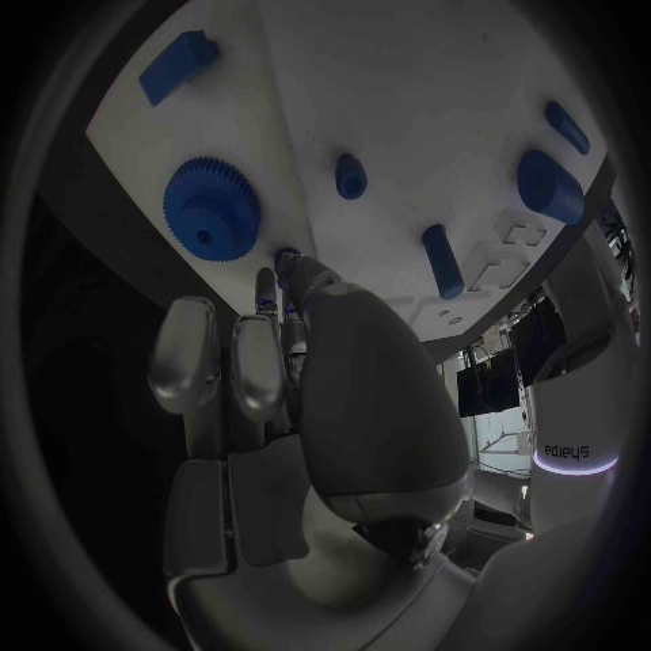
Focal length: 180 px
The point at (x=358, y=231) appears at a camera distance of 4.1in.
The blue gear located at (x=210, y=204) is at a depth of 3.0in.
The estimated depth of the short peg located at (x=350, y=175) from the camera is 2.5in.
